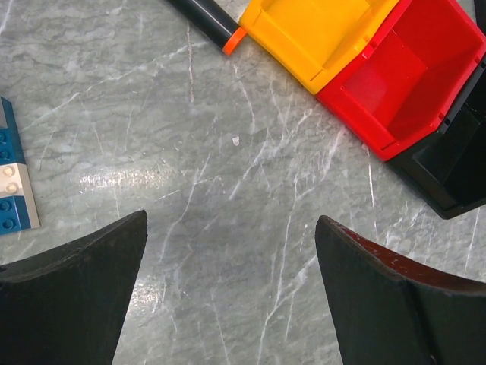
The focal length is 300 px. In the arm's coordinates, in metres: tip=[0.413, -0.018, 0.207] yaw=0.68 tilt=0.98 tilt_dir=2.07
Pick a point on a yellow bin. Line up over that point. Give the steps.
Yellow bin: pixel (314, 37)
Where the gripper would land: (194, 212)
Error right in the image: about 0.146 m
Error up in the image: about 0.223 m
Image right, in the arm's axes = (cos(yaw), sin(yaw)) = (cos(0.68), sin(0.68)) = (0.778, 0.629)
Image up, in the arm's axes = (-sin(yaw), cos(yaw)) = (-0.629, 0.778)
Move = error right * image right + error up * image up = 0.146 * (0.778, 0.629) + 0.223 * (-0.629, 0.778) = (-0.027, 0.265) m
New position = tip + move = (0.413, -0.018) + (-0.027, 0.265) = (0.386, 0.247) m
Length of the move = sqrt((-0.027)^2 + 0.265^2) = 0.266 m
Already lined up (within 0.02 m)? 0.266 >= 0.02, so no
